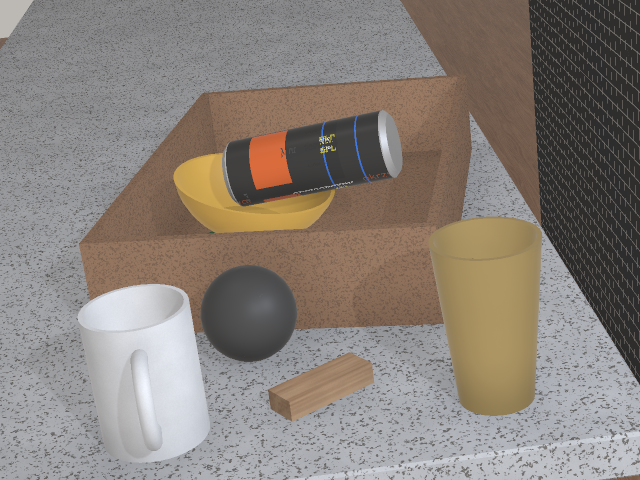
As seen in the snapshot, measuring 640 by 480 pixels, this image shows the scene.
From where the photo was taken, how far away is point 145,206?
42.35 inches

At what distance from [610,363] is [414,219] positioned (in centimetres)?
30.1

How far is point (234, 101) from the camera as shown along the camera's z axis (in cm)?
128.2

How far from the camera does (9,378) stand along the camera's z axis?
92.7cm

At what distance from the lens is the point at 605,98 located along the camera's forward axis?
214.8 cm

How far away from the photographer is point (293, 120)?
1.280m

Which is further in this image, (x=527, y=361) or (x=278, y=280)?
(x=278, y=280)

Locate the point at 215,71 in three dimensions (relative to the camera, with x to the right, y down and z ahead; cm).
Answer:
(-13.3, -21.5, 166.7)

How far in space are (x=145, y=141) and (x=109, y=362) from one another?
67.2cm

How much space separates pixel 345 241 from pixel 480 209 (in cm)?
24.1

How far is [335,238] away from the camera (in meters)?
0.913

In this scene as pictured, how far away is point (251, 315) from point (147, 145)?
576 millimetres

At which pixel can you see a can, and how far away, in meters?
[312,158], 0.996 meters

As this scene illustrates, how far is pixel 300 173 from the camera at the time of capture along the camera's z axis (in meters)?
1.002

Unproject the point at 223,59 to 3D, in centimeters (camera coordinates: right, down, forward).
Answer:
(-12.7, -23.8, 172.0)

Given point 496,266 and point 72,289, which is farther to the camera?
point 72,289

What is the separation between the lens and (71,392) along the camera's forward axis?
0.896 meters

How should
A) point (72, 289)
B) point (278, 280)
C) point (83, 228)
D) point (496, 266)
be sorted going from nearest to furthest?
point (496, 266) → point (278, 280) → point (72, 289) → point (83, 228)

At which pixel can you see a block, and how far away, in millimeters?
(320, 386), 832 millimeters
